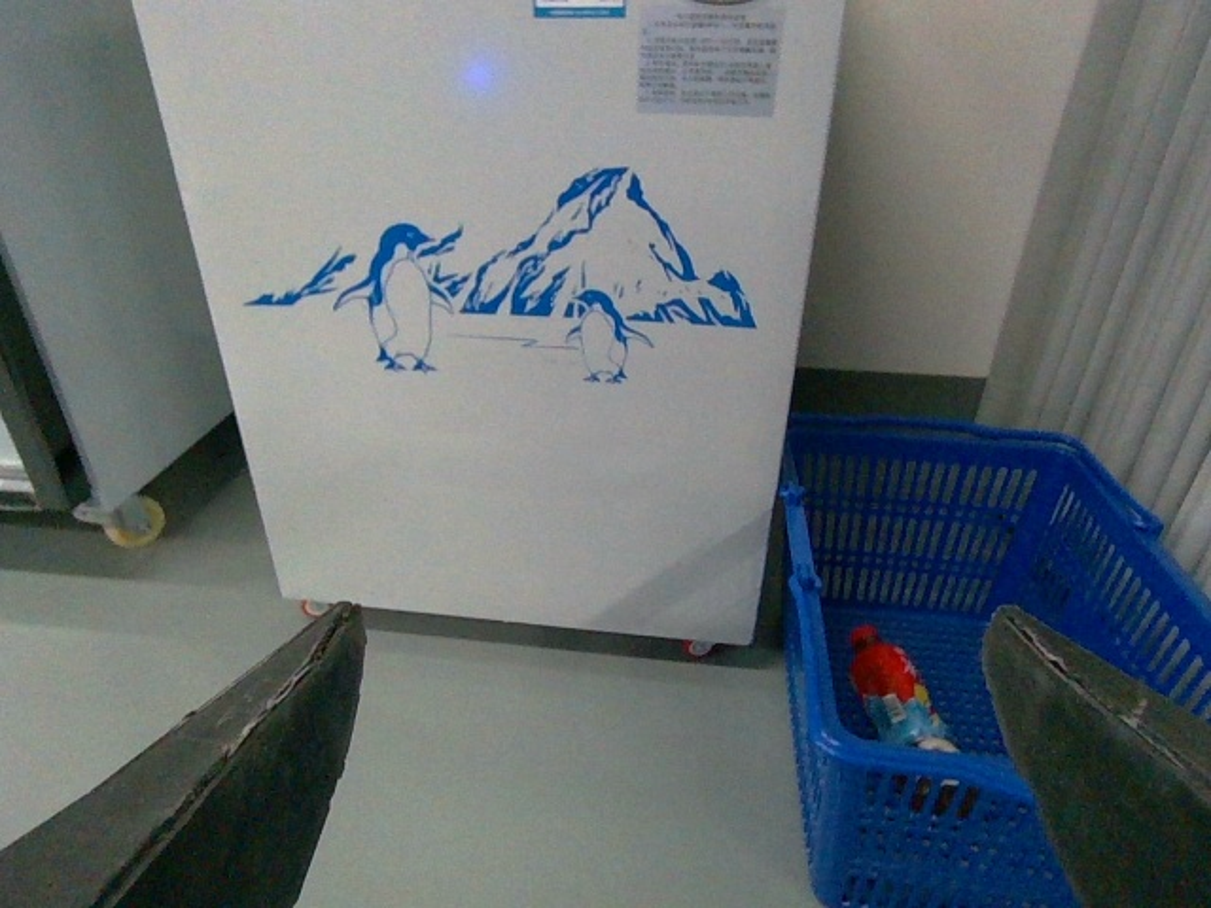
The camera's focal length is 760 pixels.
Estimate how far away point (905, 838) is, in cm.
55.1
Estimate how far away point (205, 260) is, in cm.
63.4
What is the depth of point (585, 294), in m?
0.61
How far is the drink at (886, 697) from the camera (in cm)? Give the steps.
Real size ≈ 6.2 cm
Opposite edges: (866, 708), (922, 681)
Size in pixels = √((922 - 866)² + (708 - 681)²) = 62 px
Distance from the camera = focal length · real size / size in pixels = 760 · 6.2 / 62 = 76.0 cm
